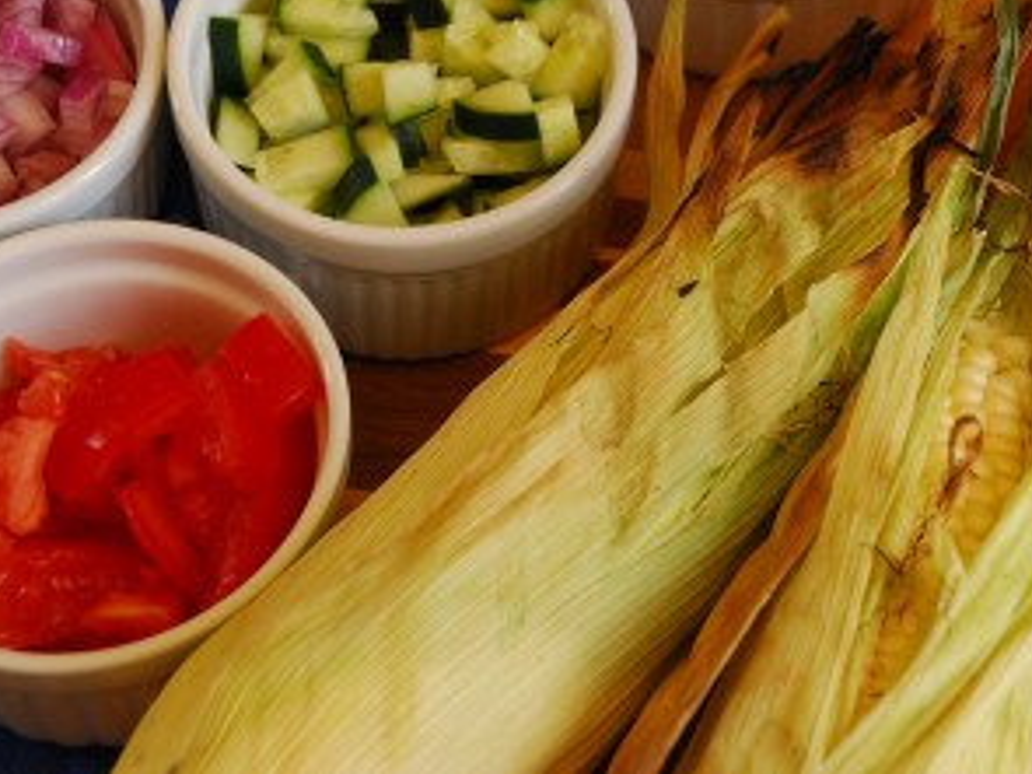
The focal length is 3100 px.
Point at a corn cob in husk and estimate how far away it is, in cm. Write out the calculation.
Location: (596, 453)
Edges: (302, 768), (981, 26)
Size in the image = √((981 - 302)² + (768 - 26)²) = 1006 px
Real size ≈ 17.0 cm
Distance from the camera = focal length × real size / size in the image = 3100 × 17.0 / 1006 = 52.4 cm
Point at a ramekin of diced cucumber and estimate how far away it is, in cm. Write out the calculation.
Location: (404, 78)
Edges: (215, 71), (603, 82)
Size in the image = √((603 - 215)² + (82 - 71)²) = 388 px
Real size ≈ 7.5 cm
Distance from the camera = focal length × real size / size in the image = 3100 × 7.5 / 388 = 59.9 cm
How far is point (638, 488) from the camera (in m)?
0.52
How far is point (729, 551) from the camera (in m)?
0.53
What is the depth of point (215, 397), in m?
0.55
